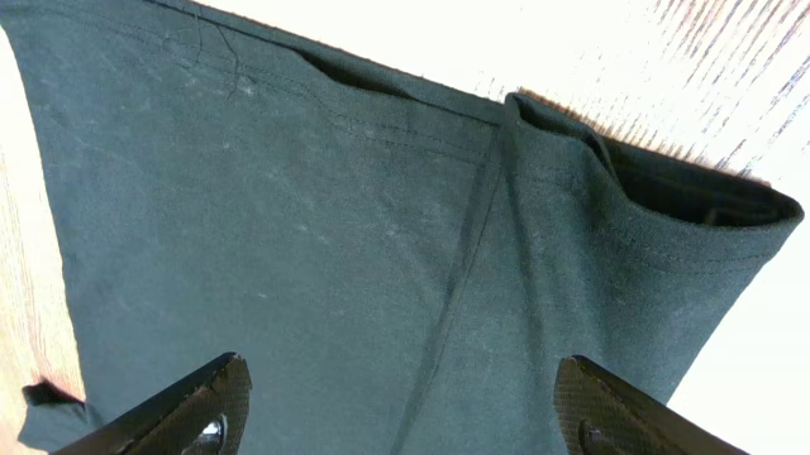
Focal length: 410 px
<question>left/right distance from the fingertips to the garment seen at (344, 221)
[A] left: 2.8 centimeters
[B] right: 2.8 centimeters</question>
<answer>A</answer>
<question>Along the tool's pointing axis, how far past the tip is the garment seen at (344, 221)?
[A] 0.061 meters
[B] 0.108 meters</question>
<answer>B</answer>
